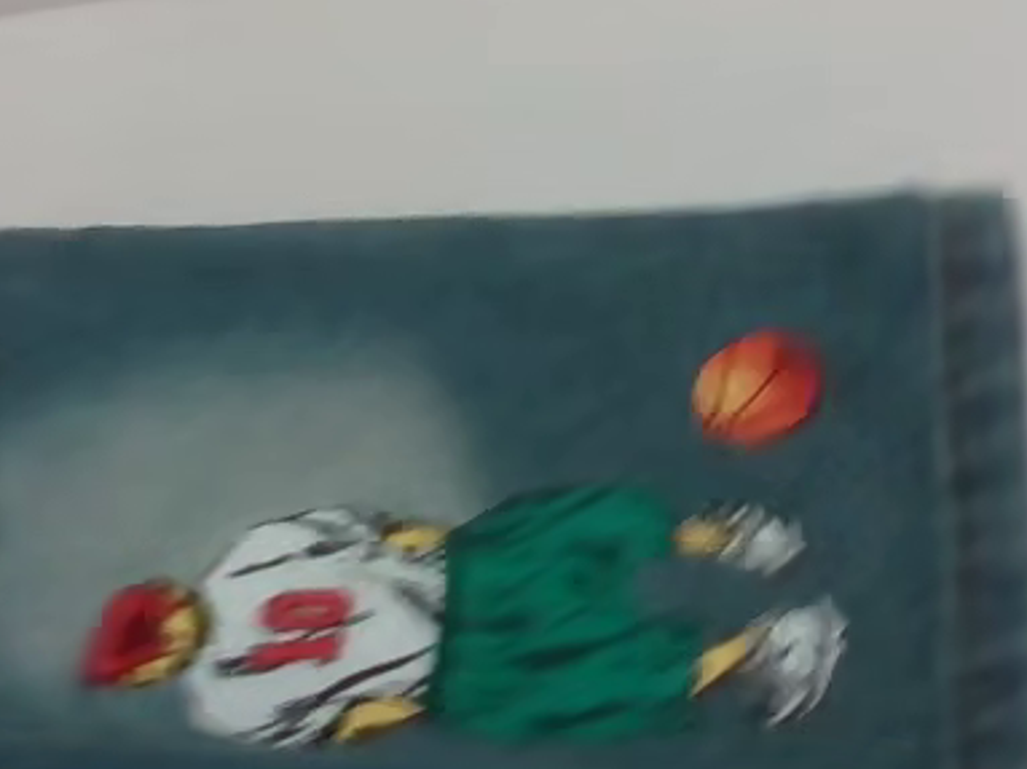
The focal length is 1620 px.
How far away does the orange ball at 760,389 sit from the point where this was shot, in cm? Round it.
35 centimeters
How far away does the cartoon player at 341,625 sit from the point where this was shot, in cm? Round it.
35 centimeters
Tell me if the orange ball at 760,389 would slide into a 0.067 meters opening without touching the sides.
Yes
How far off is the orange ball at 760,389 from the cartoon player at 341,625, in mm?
104 millimeters
